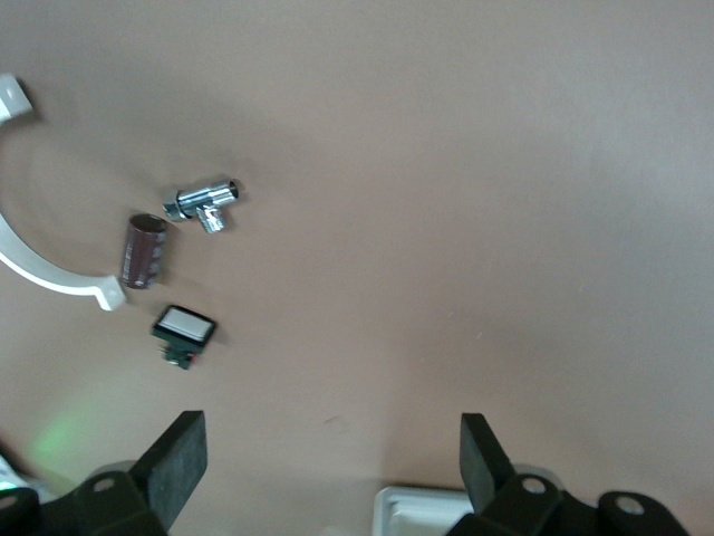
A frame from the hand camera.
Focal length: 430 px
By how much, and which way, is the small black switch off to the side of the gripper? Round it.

Left: 15 centimeters

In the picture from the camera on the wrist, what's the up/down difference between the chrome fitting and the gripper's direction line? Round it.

Up: 10 centimeters

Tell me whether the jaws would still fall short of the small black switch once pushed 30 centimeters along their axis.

No

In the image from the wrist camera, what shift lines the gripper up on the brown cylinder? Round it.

Left: 17 centimeters and up: 6 centimeters

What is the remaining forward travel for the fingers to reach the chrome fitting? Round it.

19 centimeters

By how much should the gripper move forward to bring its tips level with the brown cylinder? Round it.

20 centimeters

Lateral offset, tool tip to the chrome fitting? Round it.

Left: 11 centimeters

